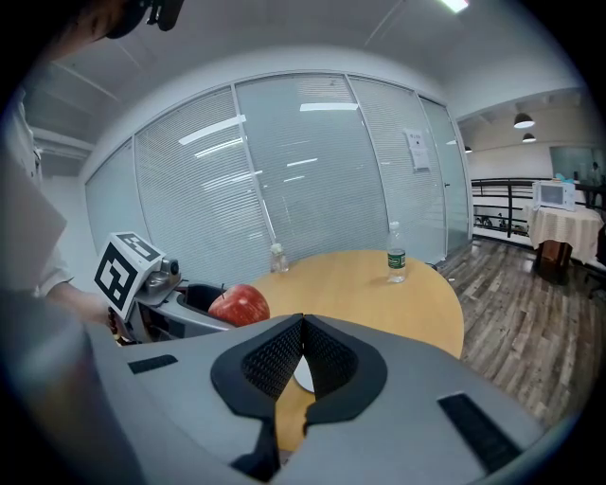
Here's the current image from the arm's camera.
How distant is the round wooden table seen at (406, 308) from the spot at (372, 325)? (Unit: inches)
around 4.8 inches
Give the pixel coordinates of the red apple.
(240, 306)
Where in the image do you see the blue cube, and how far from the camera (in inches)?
no blue cube in this image
